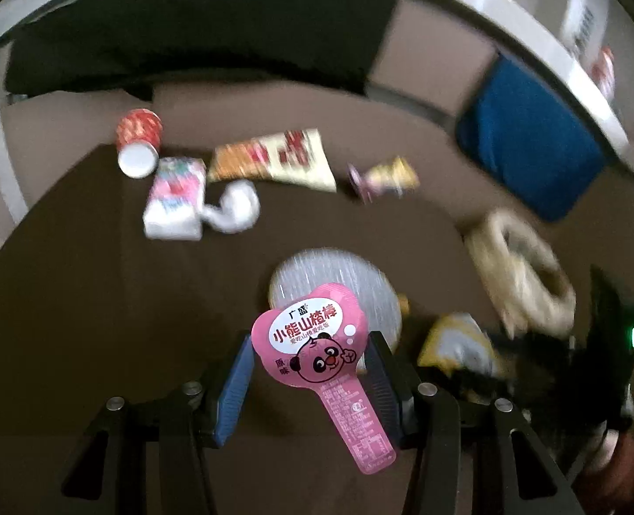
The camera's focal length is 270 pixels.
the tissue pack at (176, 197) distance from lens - 23 cm
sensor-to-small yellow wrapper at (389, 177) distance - 36 cm
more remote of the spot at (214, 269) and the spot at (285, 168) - the spot at (285, 168)
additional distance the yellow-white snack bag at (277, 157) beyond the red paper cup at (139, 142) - 8 cm
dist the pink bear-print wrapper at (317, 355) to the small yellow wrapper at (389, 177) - 31 cm
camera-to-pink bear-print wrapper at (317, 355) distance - 11 cm
